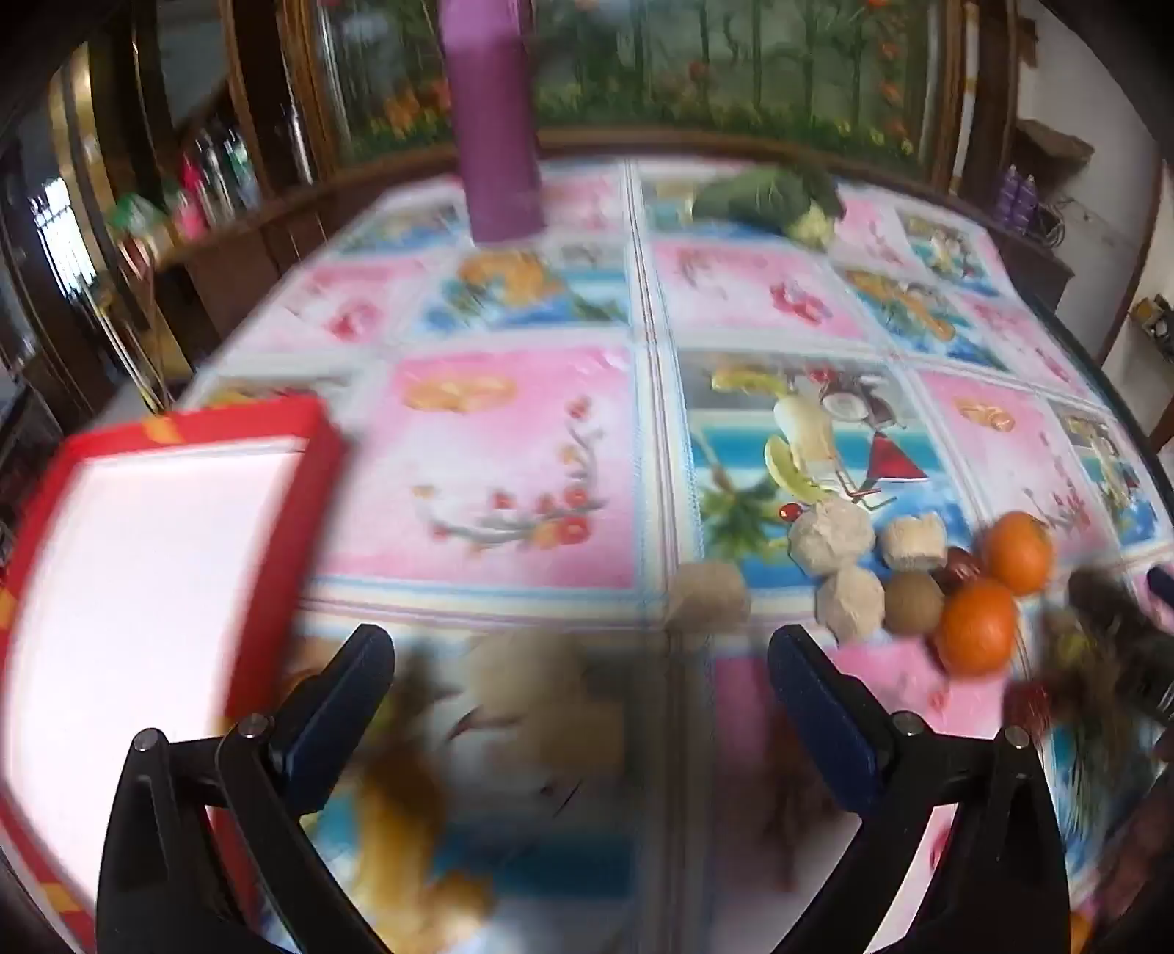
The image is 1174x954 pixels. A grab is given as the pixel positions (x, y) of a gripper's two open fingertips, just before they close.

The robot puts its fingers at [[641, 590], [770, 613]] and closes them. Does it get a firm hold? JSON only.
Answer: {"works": true}

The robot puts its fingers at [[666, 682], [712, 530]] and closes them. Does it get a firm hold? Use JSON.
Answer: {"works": true}

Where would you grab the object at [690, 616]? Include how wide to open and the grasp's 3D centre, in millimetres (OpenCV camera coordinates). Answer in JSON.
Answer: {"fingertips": [[700, 663], [708, 547]], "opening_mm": 39, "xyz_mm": [37, 32, 130]}

